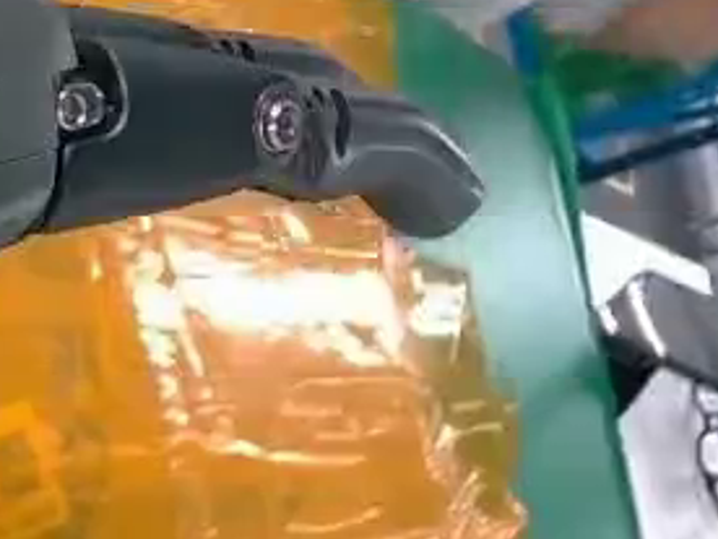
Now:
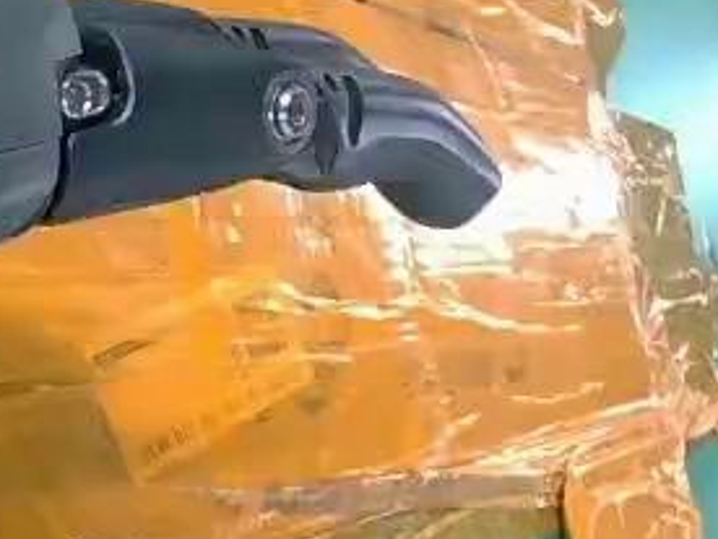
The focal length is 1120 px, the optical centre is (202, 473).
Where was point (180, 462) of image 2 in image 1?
out of view
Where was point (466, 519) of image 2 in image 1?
out of view
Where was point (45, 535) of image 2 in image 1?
out of view
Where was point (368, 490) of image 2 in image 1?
out of view
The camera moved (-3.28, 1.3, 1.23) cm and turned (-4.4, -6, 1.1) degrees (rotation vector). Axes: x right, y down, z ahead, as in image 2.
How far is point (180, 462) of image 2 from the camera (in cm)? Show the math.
Match in image 1: out of view, so can't triangulate
Estimated depth ≈ 25.3 cm
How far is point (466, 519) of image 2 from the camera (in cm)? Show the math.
Match in image 1: out of view, so can't triangulate
Estimated depth ≈ 34.3 cm
